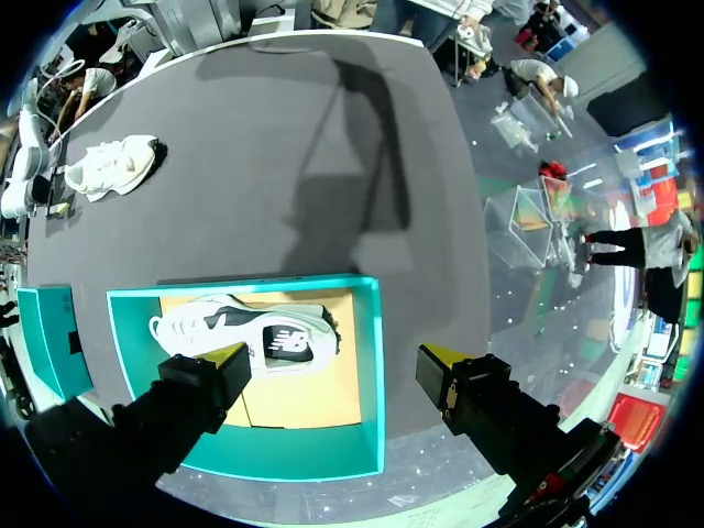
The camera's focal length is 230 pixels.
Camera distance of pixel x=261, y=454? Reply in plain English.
271 millimeters from the camera.
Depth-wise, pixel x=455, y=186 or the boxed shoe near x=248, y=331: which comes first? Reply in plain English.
The boxed shoe near x=248, y=331, it seems.
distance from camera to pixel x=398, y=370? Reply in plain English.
It's about 384 millimeters away.
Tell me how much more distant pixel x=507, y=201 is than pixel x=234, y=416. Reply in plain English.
Pixel x=507, y=201 sits 981 millimeters further back.
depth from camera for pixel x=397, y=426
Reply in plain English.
Somewhere near 381 millimeters.
